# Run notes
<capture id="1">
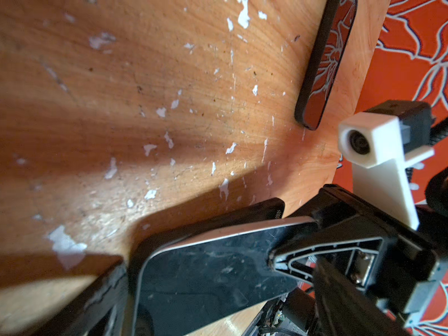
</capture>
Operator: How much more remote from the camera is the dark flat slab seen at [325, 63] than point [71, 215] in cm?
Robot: 13cm
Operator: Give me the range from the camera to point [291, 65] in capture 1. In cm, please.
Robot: 17cm
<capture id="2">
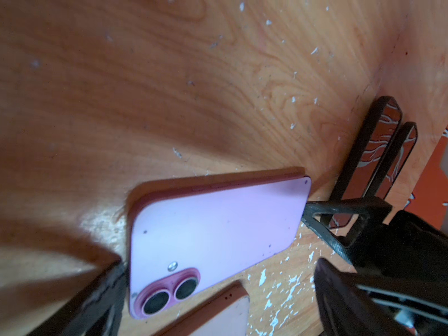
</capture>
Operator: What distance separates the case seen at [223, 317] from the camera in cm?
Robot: 15cm
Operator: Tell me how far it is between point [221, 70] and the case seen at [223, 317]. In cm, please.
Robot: 17cm
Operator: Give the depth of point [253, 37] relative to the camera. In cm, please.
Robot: 9cm
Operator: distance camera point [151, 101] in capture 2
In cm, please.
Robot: 8cm
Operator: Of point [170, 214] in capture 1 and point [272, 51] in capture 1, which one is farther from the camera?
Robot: Point [272, 51] in capture 1
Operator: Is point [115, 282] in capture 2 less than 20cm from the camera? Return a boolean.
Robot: True
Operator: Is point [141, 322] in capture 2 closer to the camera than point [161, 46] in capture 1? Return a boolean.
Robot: False
